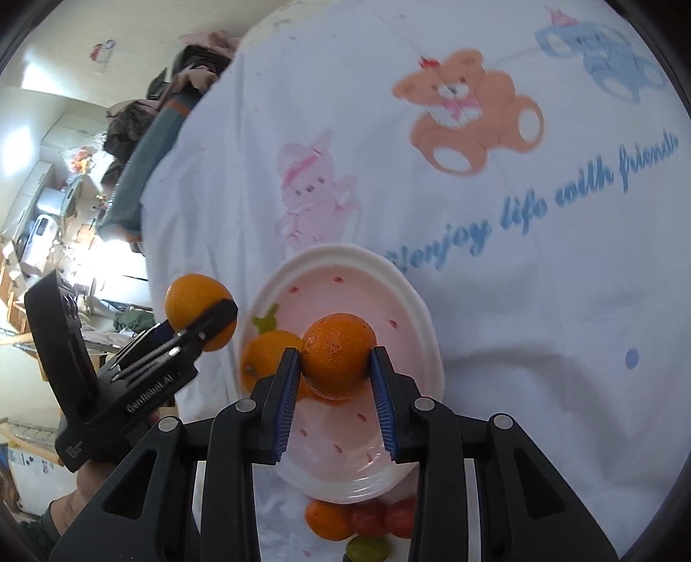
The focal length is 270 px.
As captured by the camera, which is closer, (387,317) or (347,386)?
(347,386)

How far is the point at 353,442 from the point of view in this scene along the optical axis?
175 millimetres

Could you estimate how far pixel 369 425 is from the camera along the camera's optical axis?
6.77 inches

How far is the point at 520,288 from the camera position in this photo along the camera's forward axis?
11.7cm

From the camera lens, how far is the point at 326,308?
21.5 centimetres

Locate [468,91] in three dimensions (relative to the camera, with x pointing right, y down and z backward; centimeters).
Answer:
(10.2, -15.0, -14.4)

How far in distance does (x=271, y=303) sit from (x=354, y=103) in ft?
0.709

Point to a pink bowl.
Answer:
[415, 303]

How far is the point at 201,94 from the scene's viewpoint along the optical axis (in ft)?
1.933

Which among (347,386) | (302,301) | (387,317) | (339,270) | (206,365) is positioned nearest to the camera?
(347,386)

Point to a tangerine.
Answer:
(337,361)

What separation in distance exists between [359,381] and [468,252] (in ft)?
0.311

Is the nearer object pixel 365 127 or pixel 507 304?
pixel 507 304

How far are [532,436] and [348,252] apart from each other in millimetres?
167

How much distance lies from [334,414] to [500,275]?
156 mm

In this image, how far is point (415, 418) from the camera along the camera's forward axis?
2.77 inches

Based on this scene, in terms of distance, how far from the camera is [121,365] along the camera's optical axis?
15.3 cm

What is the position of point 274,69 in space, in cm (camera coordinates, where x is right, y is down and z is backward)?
(-10.8, -38.9, -34.9)

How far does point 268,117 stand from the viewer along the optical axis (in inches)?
12.64
